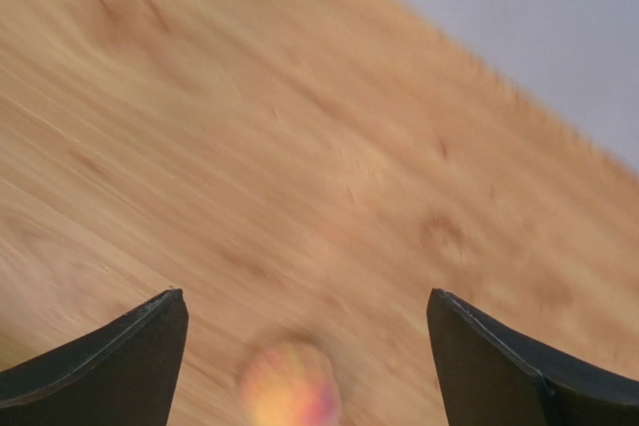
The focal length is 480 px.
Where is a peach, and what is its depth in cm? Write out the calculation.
Location: (290, 393)
Edge pixels: (242, 402), (337, 384)
Apparent size = √((337 - 242)² + (402 - 384)²) = 97 px
Physical size ≈ 7.8 cm
Distance from the camera = focal length · physical size / apparent size = 480 · 7.8 / 97 = 38.6 cm
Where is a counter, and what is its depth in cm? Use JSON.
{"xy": [284, 145], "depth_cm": 40.3}
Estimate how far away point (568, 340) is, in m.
0.434
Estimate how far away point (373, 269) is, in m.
0.407
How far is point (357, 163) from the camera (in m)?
0.413
